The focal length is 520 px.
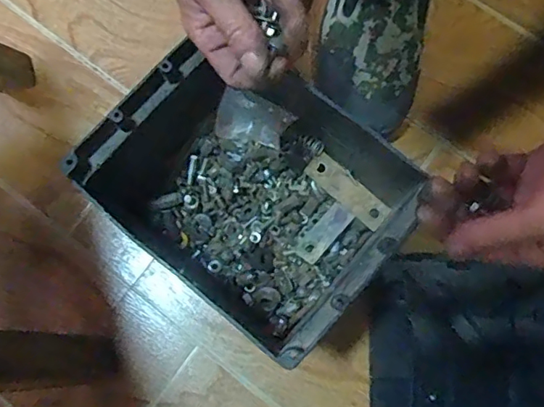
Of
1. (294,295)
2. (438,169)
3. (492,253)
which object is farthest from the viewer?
(438,169)

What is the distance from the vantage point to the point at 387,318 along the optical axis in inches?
19.03

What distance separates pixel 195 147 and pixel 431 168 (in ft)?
0.77

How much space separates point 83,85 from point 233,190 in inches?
8.07

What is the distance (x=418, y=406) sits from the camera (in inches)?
18.43

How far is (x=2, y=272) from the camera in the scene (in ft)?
1.63

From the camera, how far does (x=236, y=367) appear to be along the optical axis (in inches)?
19.10

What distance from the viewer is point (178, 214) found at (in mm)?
484

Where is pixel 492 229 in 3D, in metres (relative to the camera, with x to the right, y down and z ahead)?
(0.125, 0.015, 0.295)

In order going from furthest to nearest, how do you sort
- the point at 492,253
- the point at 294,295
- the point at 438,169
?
the point at 438,169 → the point at 294,295 → the point at 492,253

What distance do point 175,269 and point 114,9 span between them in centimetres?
29.4

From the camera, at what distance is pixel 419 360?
47.7cm

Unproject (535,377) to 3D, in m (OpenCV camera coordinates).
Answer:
(0.238, 0.157, 0.468)

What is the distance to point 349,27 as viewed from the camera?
0.50 metres

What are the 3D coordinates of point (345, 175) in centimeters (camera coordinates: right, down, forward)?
(6.5, -2.5, 45.9)

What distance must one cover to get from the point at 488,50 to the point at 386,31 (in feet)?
0.45

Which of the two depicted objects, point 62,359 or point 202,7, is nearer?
point 202,7

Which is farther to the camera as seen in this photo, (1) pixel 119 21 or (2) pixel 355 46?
(1) pixel 119 21

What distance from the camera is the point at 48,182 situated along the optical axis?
0.52m

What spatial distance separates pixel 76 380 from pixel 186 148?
0.24 m

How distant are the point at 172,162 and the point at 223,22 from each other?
186 mm

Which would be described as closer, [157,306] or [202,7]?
[202,7]

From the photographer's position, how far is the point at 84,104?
0.54 metres
